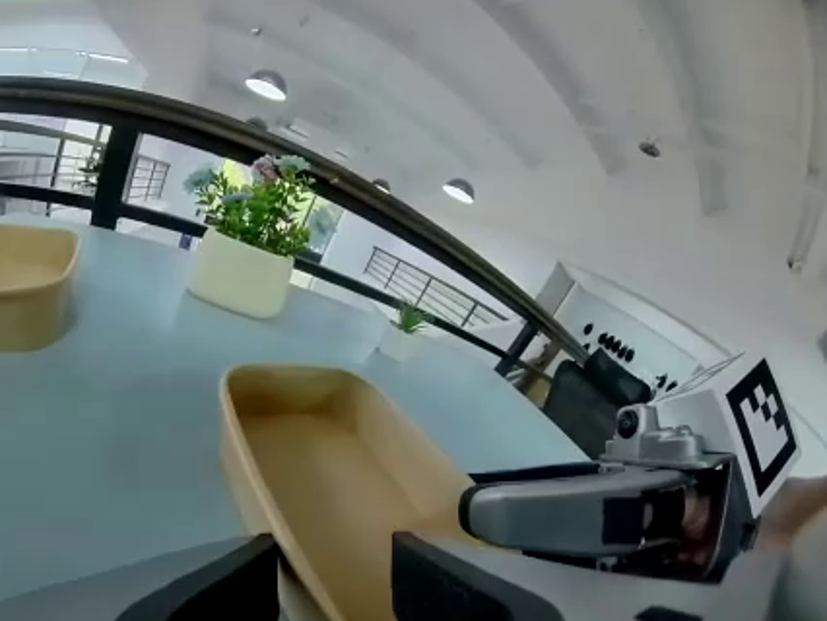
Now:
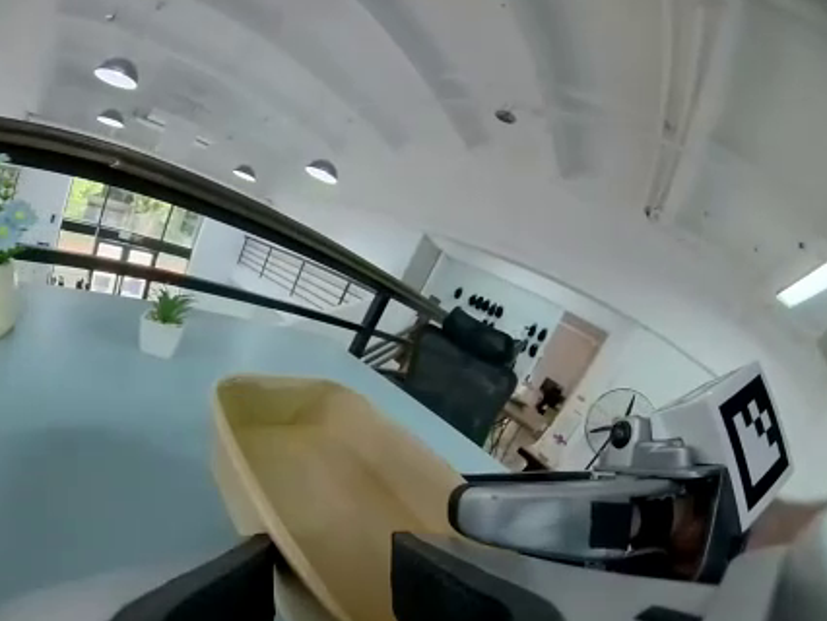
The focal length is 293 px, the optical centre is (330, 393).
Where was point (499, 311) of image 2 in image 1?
[630, 354]
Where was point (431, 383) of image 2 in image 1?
[561, 418]
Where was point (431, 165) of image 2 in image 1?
[570, 191]
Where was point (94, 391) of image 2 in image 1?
[372, 374]
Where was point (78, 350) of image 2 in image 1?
[342, 340]
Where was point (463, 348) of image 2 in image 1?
[597, 388]
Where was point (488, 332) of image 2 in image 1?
[623, 377]
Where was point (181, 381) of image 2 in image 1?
[415, 378]
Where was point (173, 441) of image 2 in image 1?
[434, 420]
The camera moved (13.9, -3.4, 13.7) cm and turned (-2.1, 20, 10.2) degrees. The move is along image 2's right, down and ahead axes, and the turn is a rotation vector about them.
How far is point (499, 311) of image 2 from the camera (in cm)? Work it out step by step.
In image 1: (630, 354)
Lens distortion: too large to triangulate
Depth by eye ≈ 509.9 cm
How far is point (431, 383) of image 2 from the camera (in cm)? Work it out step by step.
In image 1: (561, 418)
Lens distortion: too large to triangulate
Depth by eye ≈ 120.2 cm
